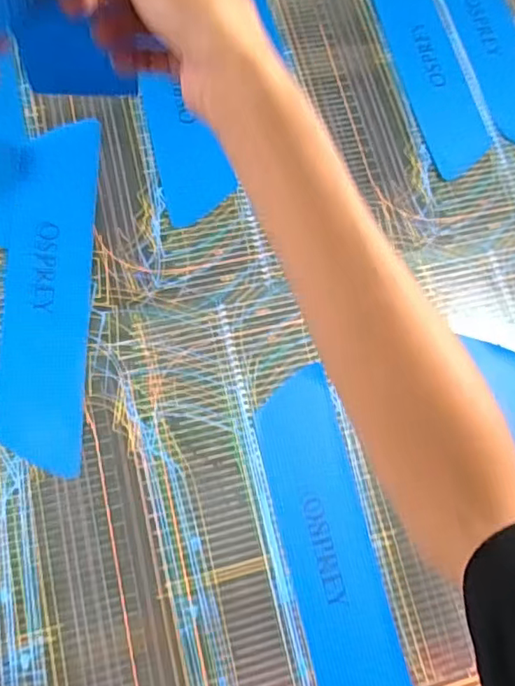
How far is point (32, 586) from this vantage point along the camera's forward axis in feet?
2.044

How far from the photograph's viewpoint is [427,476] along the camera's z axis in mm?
270

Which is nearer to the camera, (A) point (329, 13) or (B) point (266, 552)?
(B) point (266, 552)

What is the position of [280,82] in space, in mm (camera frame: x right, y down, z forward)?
(11, -119, 255)

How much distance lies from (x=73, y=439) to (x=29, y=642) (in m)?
0.223

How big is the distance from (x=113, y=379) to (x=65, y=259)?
180mm

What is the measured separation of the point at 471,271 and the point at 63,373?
57.8cm

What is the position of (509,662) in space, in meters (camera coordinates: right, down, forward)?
(0.111, 0.141, 0.234)

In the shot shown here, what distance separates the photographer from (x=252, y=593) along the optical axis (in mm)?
636

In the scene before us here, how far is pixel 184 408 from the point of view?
69.6 centimetres

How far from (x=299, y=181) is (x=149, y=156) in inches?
23.45

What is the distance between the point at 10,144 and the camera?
2.643 ft

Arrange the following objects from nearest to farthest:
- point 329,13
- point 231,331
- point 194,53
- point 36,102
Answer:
point 194,53 < point 231,331 < point 36,102 < point 329,13

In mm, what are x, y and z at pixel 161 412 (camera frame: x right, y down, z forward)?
(-120, 88, 693)

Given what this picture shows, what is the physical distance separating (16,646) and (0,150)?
641mm

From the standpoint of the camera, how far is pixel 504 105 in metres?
0.882

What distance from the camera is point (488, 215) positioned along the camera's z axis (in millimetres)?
818

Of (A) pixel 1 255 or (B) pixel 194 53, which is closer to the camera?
(B) pixel 194 53

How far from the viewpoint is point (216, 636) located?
24.37 inches

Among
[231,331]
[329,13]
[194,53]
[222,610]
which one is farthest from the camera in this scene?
[329,13]

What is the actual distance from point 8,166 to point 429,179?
60.8 centimetres

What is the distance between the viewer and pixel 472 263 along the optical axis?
0.791m

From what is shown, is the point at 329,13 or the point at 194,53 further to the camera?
the point at 329,13
